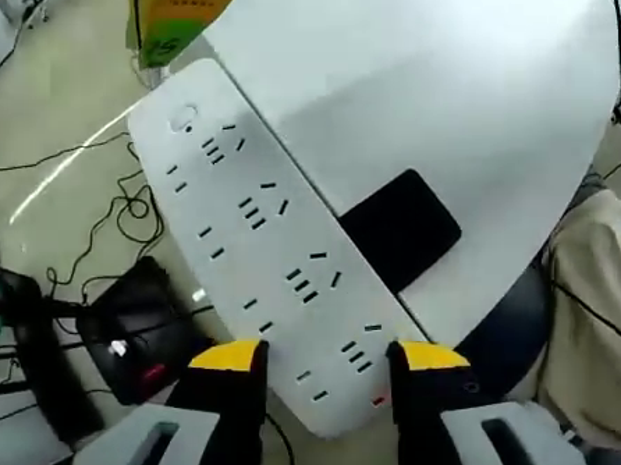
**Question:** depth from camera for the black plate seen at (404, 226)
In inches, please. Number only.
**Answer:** 6.0

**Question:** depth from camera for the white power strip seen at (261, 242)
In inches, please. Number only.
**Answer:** 5.4

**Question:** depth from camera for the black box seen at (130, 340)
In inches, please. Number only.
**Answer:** 29.9

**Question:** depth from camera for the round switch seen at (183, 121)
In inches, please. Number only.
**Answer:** 6.0

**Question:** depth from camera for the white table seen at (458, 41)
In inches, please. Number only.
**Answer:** 7.5

